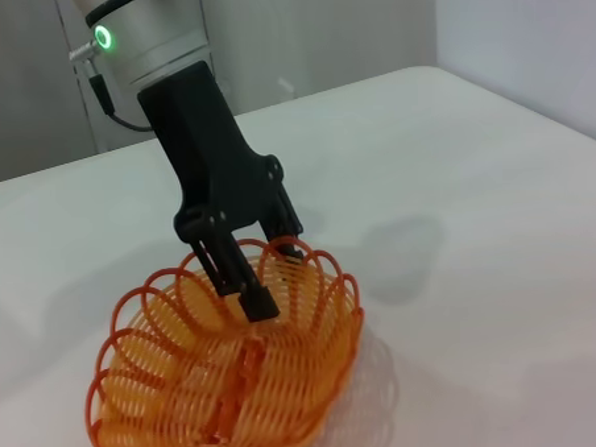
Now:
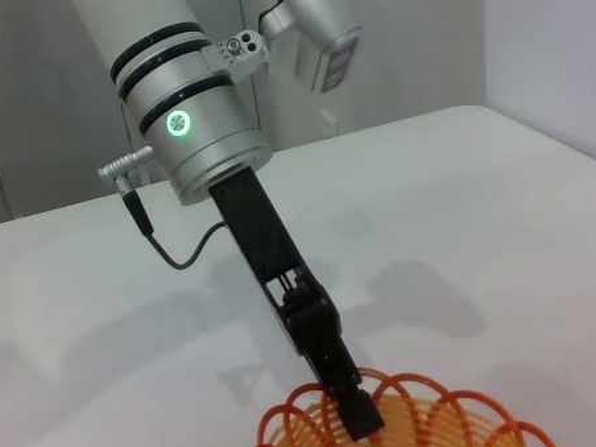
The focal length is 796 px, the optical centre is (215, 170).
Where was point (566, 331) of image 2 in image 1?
[516, 279]
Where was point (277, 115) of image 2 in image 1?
[235, 85]
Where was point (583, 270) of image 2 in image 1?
[533, 221]
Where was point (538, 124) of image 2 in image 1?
[490, 81]
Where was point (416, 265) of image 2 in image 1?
[369, 221]
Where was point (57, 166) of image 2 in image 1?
[13, 143]
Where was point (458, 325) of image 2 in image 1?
[410, 277]
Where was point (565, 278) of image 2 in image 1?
[515, 229]
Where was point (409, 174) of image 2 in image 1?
[363, 133]
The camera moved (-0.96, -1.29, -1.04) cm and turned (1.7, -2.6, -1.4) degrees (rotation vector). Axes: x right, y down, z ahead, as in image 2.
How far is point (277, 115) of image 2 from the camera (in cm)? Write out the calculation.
In image 1: (235, 85)
Lens distortion: small
Without the rotation = (235, 85) rotated by (-1.7, 2.6, 1.4) degrees = (273, 110)
Disparity in y = 110 − 115 = -5 px, too small to triangulate
Depth ≈ 193.0 cm
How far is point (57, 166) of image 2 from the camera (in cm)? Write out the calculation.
In image 1: (13, 143)
Lens distortion: small
Without the rotation = (13, 143) rotated by (-1.7, 2.6, 1.4) degrees = (52, 162)
Disparity in x = 52 − 57 = -5 px, too small to triangulate
Depth ≈ 208.3 cm
